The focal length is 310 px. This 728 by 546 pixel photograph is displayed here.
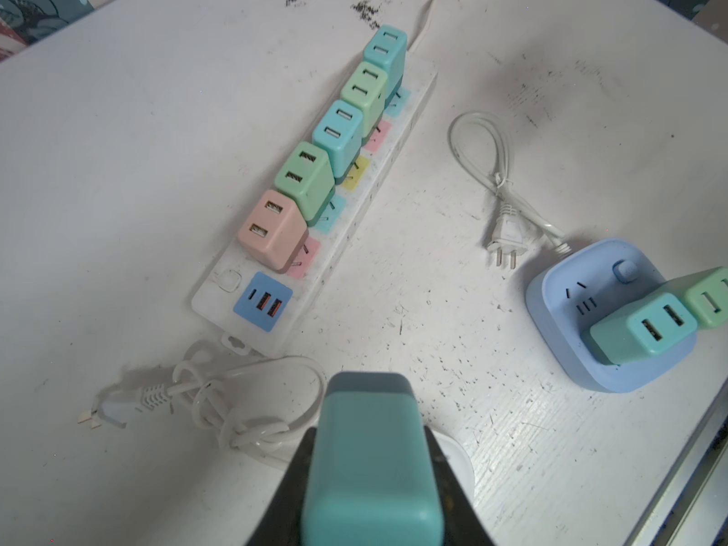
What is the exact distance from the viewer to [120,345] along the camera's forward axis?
10.03 inches

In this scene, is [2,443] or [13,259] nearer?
[2,443]

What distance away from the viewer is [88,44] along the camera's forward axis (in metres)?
0.346

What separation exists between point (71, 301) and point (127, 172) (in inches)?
4.80

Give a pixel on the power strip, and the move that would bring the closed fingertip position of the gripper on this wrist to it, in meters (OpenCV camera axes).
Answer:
(224,283), offset (-0.107, -0.041, 0.141)

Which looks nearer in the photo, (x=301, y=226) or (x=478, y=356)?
(x=301, y=226)

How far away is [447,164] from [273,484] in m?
0.297

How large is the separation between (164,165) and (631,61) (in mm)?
519

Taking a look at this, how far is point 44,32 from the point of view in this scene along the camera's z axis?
376 mm

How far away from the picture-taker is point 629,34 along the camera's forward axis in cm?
35.3

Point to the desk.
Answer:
[73,189]

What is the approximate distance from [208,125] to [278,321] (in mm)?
219

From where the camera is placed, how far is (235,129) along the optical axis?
314 mm

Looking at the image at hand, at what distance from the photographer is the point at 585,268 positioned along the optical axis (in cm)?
24.2

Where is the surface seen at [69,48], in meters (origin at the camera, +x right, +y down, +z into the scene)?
(-0.335, -0.239, 0.345)

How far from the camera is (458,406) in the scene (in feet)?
0.792

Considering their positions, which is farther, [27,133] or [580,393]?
[27,133]

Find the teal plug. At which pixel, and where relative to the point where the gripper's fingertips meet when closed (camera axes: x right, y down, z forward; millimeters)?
[371,439], offset (2, -13, -23)

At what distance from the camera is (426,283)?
26.9 cm

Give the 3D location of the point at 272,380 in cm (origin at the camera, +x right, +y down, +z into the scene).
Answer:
(-7.3, 7.9, 24.7)
